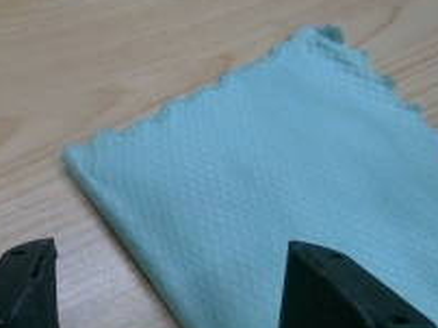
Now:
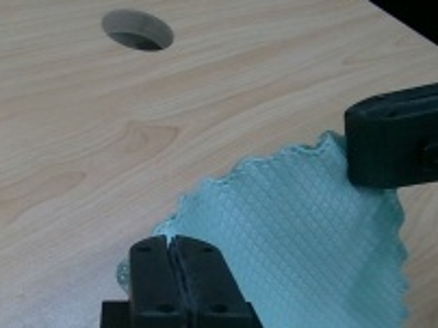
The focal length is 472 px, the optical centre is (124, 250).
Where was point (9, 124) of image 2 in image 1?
out of view
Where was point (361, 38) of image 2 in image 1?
out of view
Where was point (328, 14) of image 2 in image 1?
out of view
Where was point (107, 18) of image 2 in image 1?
out of view
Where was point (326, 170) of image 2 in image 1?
moved
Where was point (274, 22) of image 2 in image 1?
out of view
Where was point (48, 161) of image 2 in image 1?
out of view
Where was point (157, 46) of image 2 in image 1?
out of view
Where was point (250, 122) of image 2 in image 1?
out of view
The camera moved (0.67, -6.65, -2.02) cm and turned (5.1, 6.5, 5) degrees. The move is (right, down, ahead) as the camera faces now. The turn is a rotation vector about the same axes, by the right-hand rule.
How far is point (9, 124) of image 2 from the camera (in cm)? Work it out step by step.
Match in image 1: out of view, so can't triangulate
Depth by eye ≈ 23.9 cm
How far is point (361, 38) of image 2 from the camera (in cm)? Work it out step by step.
Match in image 1: out of view, so can't triangulate
Depth by eye ≈ 38.0 cm
